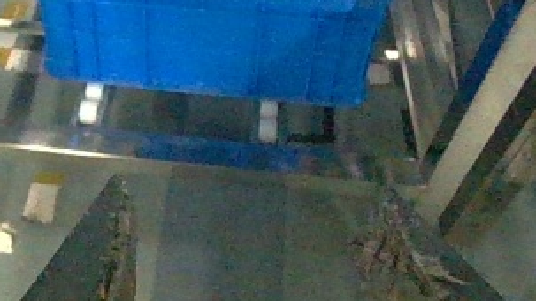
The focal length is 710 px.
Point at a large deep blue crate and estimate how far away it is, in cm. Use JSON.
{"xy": [117, 38], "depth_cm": 87.7}
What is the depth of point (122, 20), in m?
0.856
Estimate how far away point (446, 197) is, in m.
0.840
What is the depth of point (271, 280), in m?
1.024
